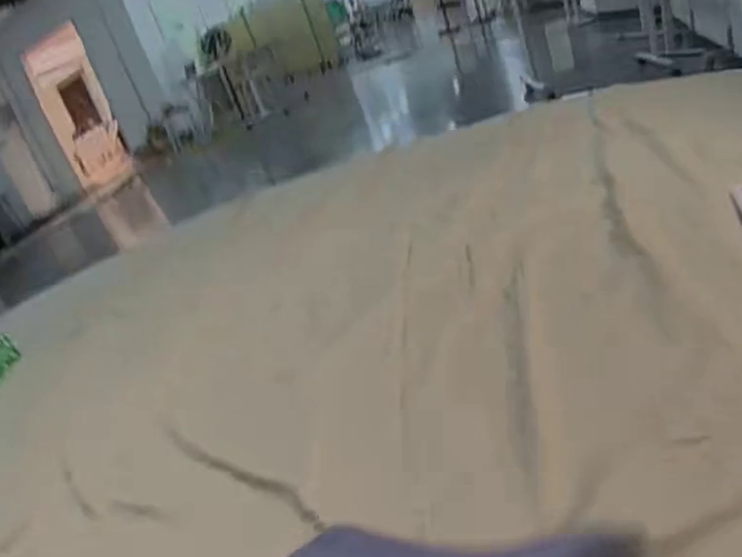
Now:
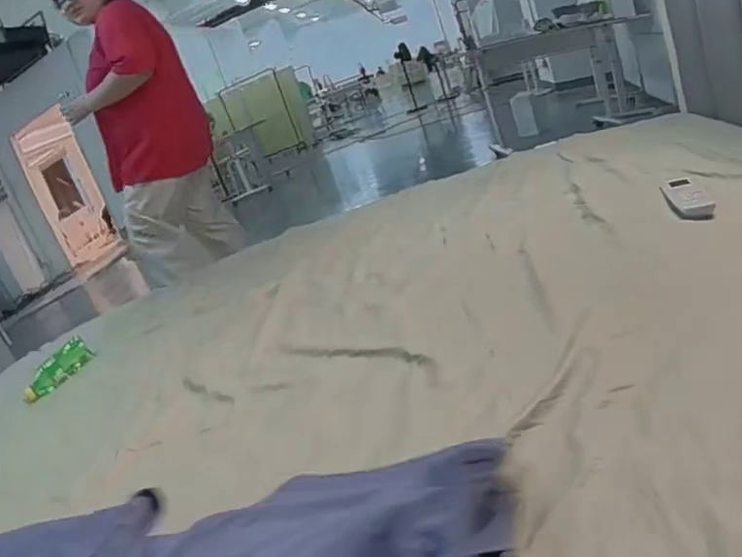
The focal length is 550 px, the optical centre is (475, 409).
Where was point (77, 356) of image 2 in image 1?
[3, 358]
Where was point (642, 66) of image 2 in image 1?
[694, 2]
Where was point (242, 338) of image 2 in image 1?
[139, 384]
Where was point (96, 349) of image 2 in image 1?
[22, 350]
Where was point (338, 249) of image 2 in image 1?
[286, 240]
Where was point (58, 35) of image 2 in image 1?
out of view
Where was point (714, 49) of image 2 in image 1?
out of view
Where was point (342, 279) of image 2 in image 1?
[271, 300]
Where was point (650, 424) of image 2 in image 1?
out of view
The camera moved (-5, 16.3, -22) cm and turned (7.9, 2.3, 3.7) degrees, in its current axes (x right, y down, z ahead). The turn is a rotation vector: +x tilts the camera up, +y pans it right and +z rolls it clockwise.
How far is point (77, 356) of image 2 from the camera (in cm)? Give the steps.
In image 1: (3, 358)
Lens distortion: too large to triangulate
Depth ≈ 91.0 cm
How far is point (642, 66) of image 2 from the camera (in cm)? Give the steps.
In image 1: (694, 2)
Lens distortion: too large to triangulate
Depth ≈ 358.7 cm
